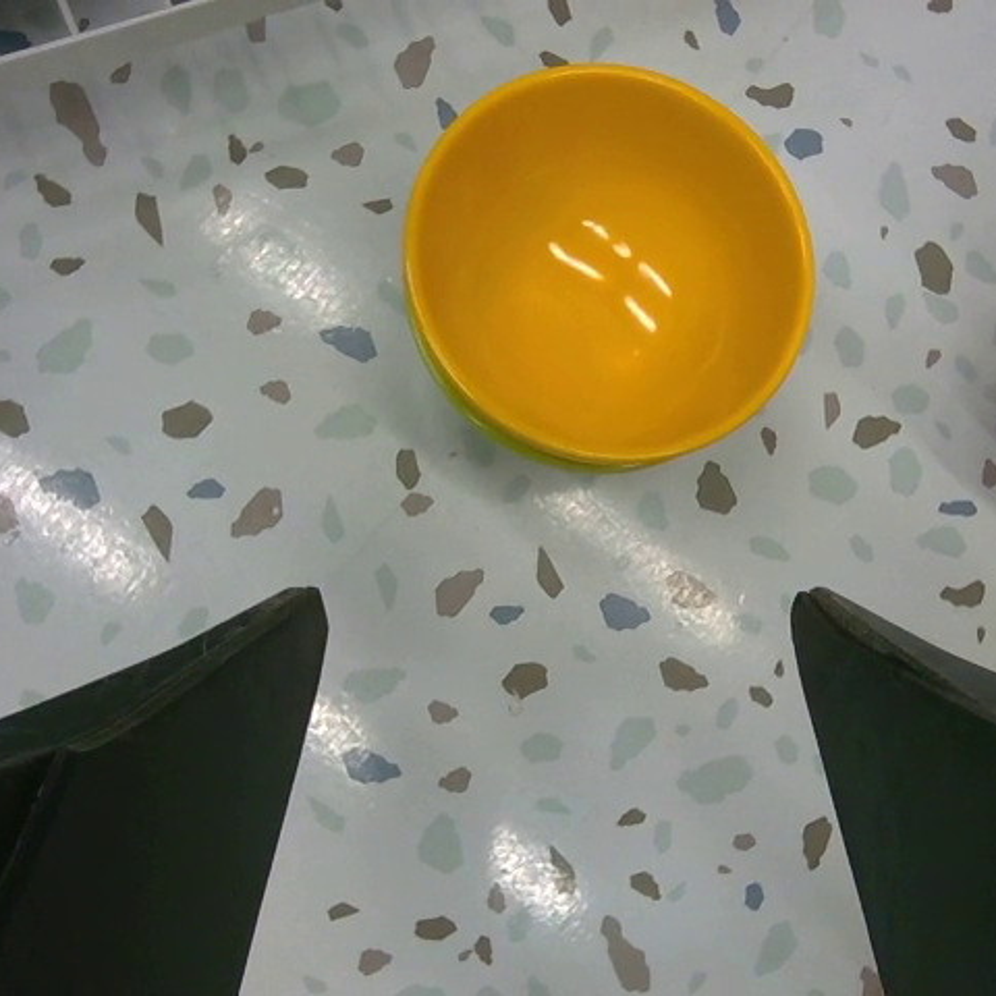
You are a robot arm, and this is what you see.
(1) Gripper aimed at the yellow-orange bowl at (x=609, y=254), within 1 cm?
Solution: No
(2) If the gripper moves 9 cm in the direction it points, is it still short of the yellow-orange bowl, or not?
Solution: Yes
